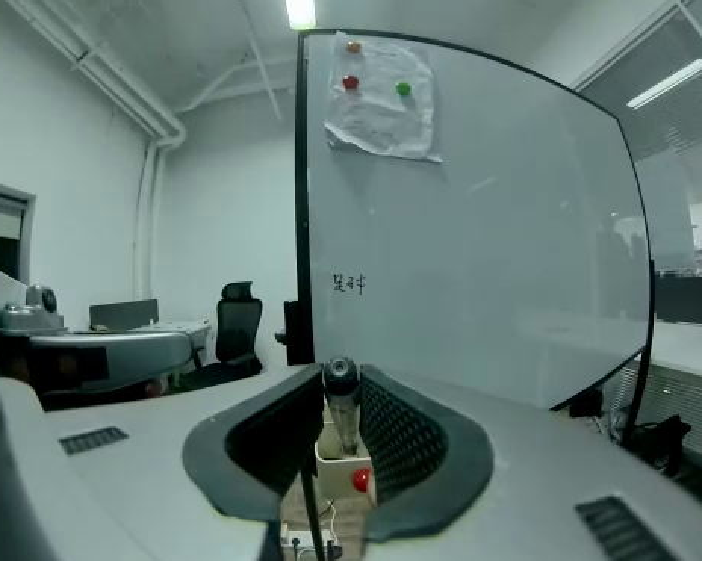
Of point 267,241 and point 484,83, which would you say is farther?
point 267,241

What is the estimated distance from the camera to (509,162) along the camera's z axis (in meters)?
0.382

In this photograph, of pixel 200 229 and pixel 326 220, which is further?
pixel 200 229

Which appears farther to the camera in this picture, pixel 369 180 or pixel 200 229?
pixel 200 229

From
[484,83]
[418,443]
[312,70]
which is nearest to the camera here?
[418,443]

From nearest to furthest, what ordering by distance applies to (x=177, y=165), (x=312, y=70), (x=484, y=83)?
(x=312, y=70), (x=484, y=83), (x=177, y=165)

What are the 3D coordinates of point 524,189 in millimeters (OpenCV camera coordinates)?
(359, -180, 388)

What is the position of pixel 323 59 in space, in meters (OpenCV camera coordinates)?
(-0.051, -0.427, 0.328)

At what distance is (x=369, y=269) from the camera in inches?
13.83

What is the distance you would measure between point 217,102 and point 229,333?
268.9 centimetres

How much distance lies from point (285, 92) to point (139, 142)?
5.760 ft

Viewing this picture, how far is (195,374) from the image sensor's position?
1.537 meters

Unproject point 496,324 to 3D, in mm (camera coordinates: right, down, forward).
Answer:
(270, 85, 386)

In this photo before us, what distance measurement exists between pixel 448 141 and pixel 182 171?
2843 millimetres

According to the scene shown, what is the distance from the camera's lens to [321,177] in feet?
1.105

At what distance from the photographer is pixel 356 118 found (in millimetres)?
339

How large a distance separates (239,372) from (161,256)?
1593mm

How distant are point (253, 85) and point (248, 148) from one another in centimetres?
79.4

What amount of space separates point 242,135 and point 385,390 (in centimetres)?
288.0

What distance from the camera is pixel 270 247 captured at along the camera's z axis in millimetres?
2185

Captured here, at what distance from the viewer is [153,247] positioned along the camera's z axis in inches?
79.24

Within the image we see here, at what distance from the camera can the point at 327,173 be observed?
33.8cm

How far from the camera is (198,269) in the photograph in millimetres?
2111
